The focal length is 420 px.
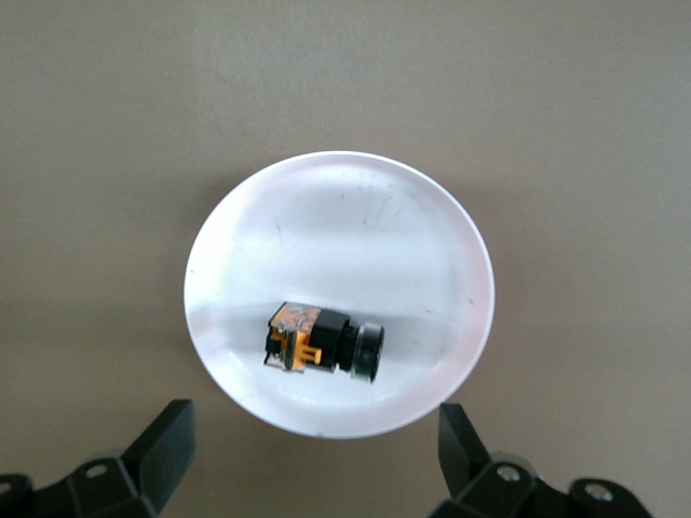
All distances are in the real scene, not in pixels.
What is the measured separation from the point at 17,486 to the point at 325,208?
0.605 feet

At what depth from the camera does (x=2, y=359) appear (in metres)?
0.28

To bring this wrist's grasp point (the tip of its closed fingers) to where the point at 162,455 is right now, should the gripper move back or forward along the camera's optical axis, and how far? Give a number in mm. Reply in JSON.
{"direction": "back", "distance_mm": 40}

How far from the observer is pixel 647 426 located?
302 mm

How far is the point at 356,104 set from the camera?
0.24 m

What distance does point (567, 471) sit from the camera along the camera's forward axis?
0.31m

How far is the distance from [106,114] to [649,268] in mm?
344

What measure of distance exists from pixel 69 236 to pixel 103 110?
8.1 cm

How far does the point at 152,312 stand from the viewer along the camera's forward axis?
0.890ft

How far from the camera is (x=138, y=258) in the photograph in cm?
26.0

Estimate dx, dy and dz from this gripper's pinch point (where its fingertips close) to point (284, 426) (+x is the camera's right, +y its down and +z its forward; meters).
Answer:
(-0.031, 0.050, 0.112)

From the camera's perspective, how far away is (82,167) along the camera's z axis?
0.24m

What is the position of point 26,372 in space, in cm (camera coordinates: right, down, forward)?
(-22.0, 7.7, 28.3)

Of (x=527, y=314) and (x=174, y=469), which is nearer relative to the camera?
(x=174, y=469)

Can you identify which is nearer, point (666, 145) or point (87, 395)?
point (666, 145)

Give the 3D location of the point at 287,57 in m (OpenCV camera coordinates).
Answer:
(-0.033, -0.112, 0.228)

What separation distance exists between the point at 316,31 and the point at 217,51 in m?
0.06

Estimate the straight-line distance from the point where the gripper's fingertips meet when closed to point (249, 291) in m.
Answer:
0.12

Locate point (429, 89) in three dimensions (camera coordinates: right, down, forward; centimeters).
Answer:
(4.5, -9.7, 23.4)

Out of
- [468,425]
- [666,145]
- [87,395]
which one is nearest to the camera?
[468,425]

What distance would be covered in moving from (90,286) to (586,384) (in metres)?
0.34

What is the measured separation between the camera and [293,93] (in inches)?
9.20

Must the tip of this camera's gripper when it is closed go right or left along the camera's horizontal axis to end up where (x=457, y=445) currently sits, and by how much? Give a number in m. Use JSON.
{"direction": "right", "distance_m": 0.043}

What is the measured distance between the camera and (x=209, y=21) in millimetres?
222

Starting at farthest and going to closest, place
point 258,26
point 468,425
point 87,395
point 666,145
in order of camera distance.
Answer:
point 87,395, point 666,145, point 258,26, point 468,425

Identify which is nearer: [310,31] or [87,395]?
[310,31]

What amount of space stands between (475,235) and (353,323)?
0.10 meters
